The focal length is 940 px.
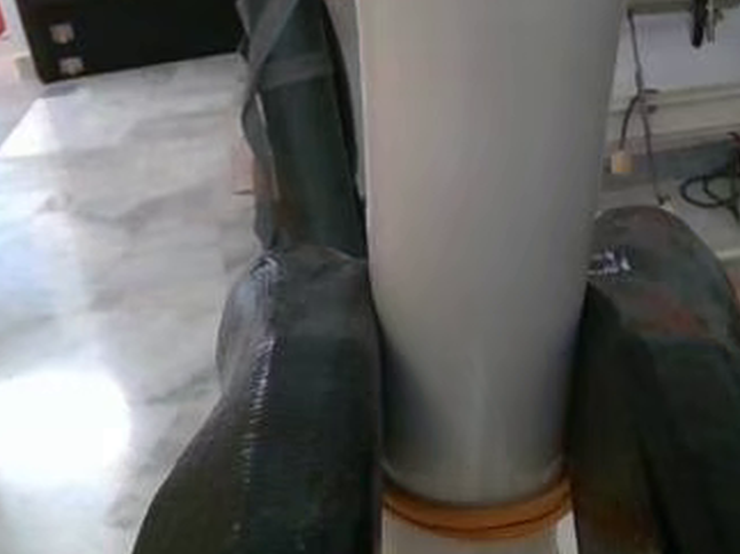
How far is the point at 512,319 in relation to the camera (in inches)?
3.22

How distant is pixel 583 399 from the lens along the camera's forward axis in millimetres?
88

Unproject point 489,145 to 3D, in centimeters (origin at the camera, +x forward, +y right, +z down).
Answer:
(7.3, 0.9, -1.0)

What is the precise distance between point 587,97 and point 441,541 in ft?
0.159

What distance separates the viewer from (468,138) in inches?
2.87

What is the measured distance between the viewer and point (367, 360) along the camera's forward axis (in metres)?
0.079

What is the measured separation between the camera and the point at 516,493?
0.094m

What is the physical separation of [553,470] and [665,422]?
25mm

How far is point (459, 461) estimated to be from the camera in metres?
0.091

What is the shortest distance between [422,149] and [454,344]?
0.061 ft

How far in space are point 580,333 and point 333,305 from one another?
0.024 metres

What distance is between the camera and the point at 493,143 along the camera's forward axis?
2.87 inches

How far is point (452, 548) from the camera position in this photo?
97 millimetres

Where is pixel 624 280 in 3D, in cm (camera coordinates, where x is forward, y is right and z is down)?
(9.3, 2.5, 0.0)

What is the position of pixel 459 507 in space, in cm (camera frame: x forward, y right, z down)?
(9.4, 0.9, 2.3)

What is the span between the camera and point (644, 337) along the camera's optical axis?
0.081m
